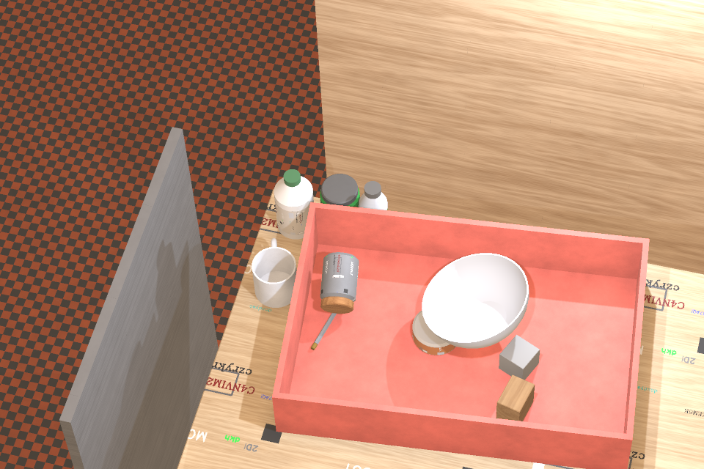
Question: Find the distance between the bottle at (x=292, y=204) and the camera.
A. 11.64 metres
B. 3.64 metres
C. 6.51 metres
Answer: B.

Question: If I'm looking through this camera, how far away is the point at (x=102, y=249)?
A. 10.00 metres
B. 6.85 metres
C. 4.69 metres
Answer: C.

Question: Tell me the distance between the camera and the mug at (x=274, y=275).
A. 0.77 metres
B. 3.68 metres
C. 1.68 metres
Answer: B.

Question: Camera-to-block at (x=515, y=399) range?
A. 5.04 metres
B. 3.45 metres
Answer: B.

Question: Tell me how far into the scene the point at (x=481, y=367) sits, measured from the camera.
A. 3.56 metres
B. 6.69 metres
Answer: A.

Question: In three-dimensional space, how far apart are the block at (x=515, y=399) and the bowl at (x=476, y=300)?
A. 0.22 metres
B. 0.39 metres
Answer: A.

